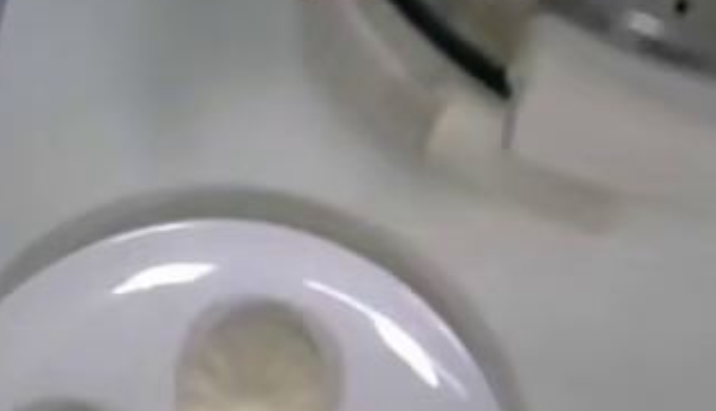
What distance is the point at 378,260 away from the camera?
417 mm

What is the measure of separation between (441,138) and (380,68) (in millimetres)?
85

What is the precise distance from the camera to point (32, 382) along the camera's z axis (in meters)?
0.359

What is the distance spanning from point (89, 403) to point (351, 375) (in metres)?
0.137

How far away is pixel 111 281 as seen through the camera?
14.55 inches

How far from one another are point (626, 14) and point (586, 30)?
0.266 ft

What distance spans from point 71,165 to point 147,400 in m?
0.137

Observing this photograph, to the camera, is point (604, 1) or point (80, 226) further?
point (80, 226)

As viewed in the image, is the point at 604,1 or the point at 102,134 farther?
the point at 102,134

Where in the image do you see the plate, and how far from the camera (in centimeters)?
[371, 315], 38.7 centimeters

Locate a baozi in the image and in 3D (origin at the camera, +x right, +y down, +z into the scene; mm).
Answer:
(258,385), at (-53, 94, 378)

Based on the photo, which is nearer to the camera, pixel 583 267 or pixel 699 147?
pixel 699 147

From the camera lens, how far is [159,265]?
37.5 cm

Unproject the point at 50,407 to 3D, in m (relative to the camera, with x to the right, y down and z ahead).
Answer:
(-0.158, 0.103, 0.360)

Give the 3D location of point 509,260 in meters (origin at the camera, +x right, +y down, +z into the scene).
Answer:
(0.086, 0.033, 0.429)

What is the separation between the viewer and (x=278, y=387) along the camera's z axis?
0.380 m

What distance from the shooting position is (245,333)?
15.10 inches

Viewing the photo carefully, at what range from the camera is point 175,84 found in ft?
1.395

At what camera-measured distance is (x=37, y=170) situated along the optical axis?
40.1cm
